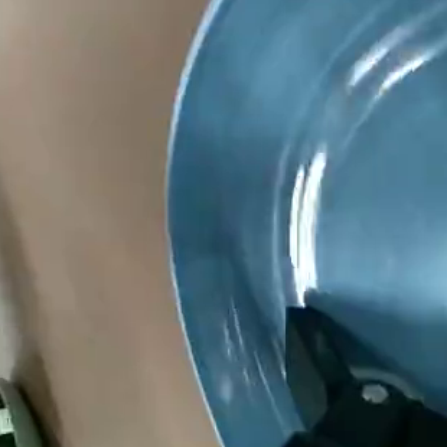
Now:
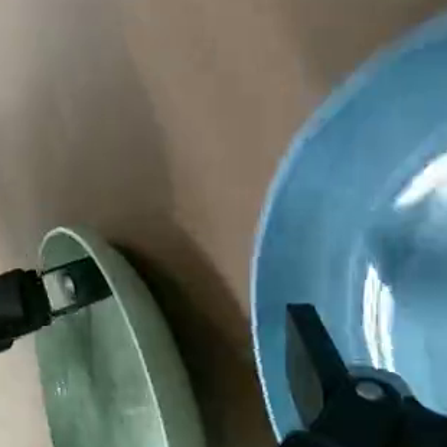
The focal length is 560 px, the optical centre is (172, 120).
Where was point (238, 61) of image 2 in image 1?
[56, 65]
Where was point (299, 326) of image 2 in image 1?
on the gripper
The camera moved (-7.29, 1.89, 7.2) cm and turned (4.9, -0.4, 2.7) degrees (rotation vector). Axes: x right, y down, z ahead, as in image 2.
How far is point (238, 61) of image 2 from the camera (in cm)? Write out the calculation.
Match in image 1: (56, 65)
Lens distortion: small
With the camera's turn undone = (56, 65) rotated by (-4.9, 0.4, -2.7) degrees = (59, 118)
Disparity in x = 59 - 238 = -179 px
Pixels from centre = 59 - 172 = -113 px
Depth = (focal length * move right - pixels from centre * move ahead) / disparity = (560 * (-7.29) - (-113) * 7.2) / (-179) = (-4082.4 - (-813.6)) / (-179) = -3268.8 / (-179) = 18.3 cm
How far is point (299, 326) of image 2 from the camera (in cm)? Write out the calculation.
Match in image 1: it moves with the camera, so can't triangulate
Estimated depth ≈ 12.9 cm
